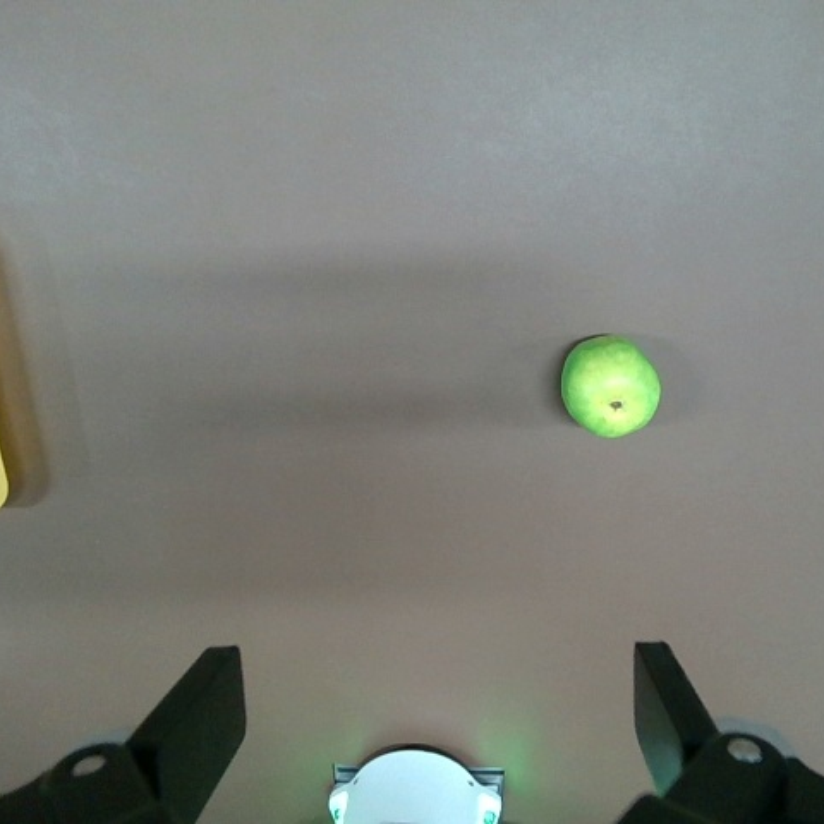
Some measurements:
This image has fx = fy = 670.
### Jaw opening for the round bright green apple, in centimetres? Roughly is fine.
8 centimetres

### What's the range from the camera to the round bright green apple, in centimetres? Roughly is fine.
51 centimetres

